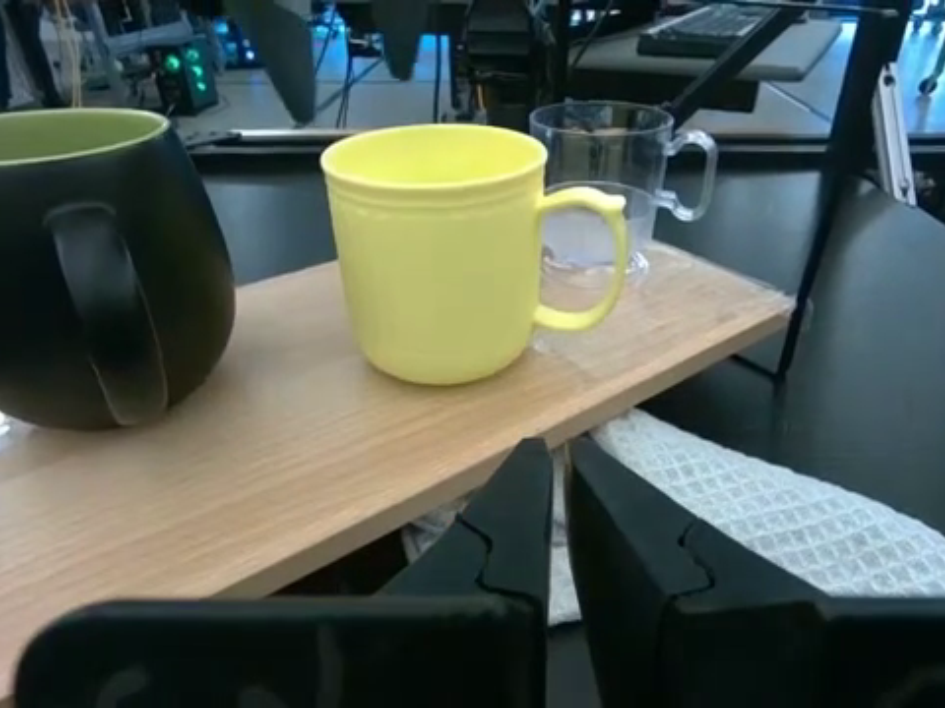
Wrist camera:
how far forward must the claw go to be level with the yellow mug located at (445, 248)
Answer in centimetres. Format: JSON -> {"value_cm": 14.3}
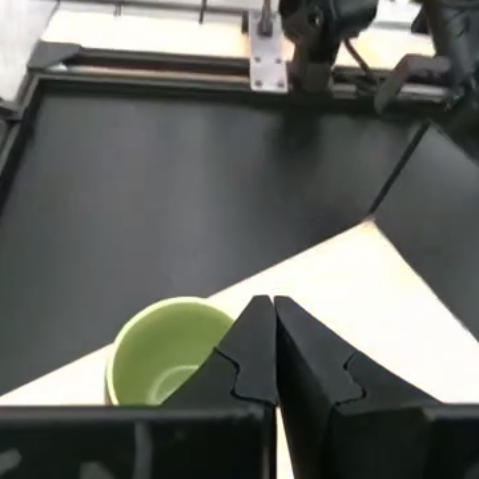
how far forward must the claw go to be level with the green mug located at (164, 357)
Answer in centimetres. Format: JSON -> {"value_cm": 15.6}
